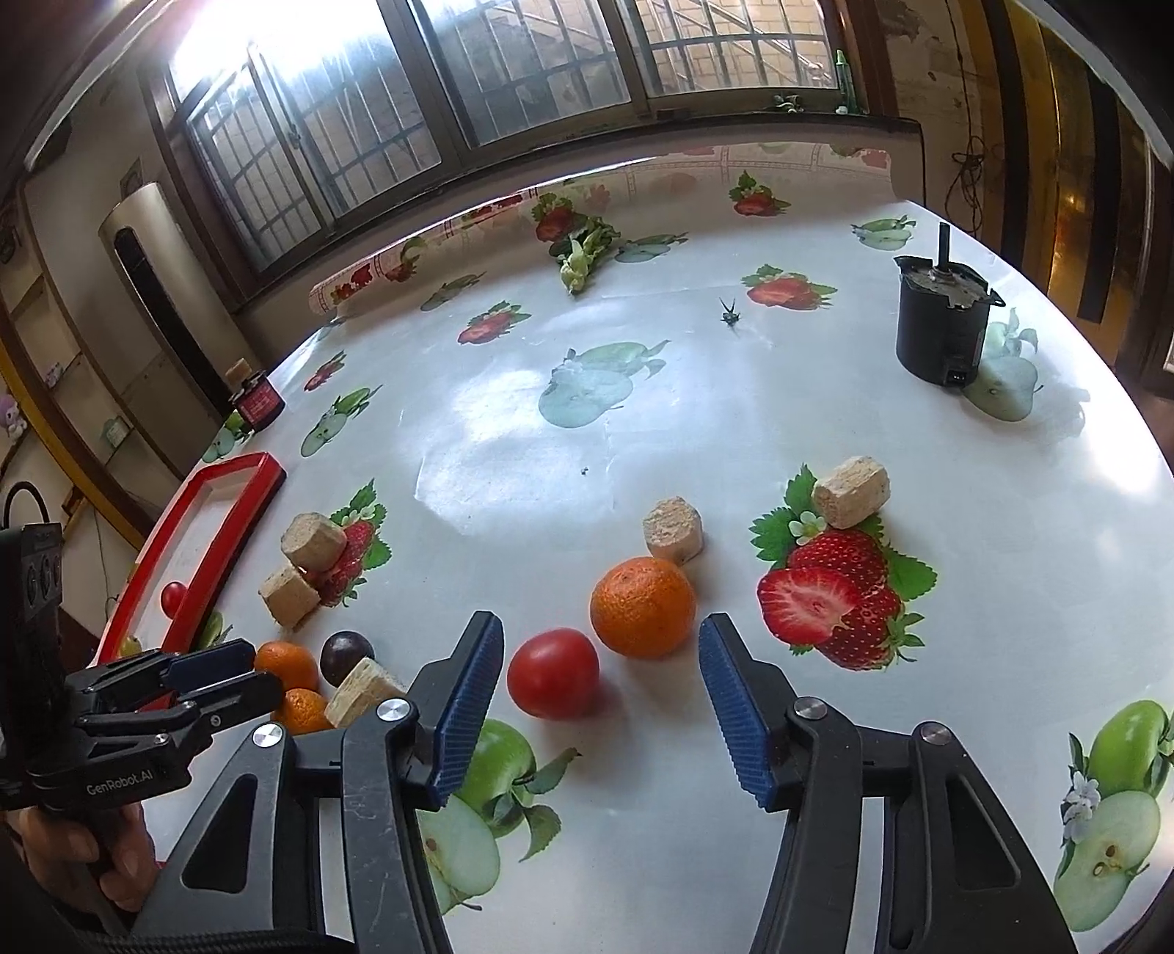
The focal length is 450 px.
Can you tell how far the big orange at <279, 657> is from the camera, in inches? I'd estimate 6.7 inches.
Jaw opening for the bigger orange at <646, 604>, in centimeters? Probably around 3.6 centimeters.
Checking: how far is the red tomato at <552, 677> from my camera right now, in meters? Depth: 0.140 meters.
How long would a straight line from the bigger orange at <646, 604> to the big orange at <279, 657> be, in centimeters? About 17.8 centimeters, straight-line.
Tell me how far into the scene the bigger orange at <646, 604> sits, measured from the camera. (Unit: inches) Around 5.7 inches.
